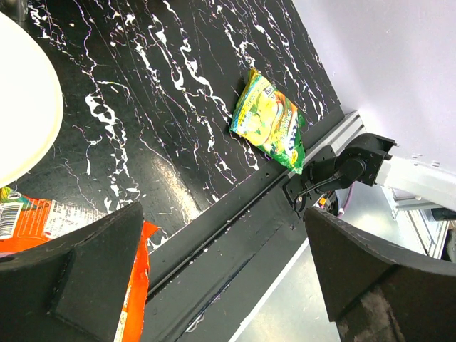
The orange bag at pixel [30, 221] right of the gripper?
No.
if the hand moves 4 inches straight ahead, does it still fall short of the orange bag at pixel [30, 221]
No.
